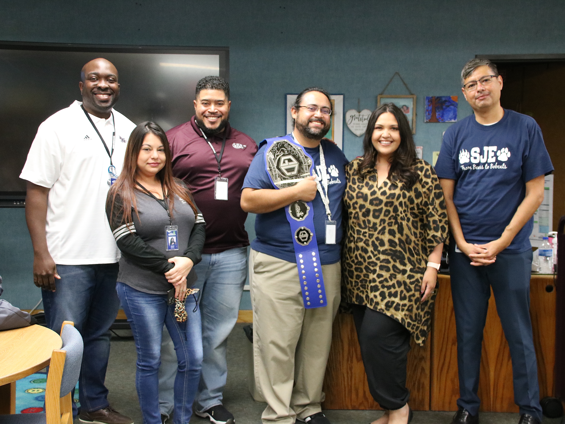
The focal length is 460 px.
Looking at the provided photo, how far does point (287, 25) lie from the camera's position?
3.84m

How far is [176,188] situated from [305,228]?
592 mm

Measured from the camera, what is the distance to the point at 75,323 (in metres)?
2.09

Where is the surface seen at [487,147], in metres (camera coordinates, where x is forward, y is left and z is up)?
(2.07, -0.91, 0.29)

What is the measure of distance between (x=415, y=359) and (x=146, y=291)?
4.63 ft

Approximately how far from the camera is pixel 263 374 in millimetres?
2166

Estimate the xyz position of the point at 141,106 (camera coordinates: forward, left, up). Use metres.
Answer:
(3.55, 1.08, 0.81)

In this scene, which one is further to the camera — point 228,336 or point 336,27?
point 336,27

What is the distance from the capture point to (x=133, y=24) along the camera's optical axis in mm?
3783

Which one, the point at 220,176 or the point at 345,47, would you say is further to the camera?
the point at 345,47

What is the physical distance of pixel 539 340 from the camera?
239 centimetres

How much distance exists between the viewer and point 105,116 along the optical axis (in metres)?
2.23

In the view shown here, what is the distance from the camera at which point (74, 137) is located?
2.08 metres

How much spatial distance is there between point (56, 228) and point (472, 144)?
1908mm

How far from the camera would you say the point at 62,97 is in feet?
11.5

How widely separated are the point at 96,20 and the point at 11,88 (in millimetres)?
859

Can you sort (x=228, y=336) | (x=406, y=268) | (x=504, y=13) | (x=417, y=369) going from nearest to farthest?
(x=406, y=268), (x=417, y=369), (x=228, y=336), (x=504, y=13)

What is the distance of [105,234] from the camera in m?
2.11

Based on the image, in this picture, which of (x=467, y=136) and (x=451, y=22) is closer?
(x=467, y=136)

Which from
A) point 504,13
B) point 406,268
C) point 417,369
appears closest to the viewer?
point 406,268

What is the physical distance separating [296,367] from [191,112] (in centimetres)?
217

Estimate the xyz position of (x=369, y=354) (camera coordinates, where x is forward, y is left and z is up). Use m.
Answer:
(2.04, -0.38, -0.63)

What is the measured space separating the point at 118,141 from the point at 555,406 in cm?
252
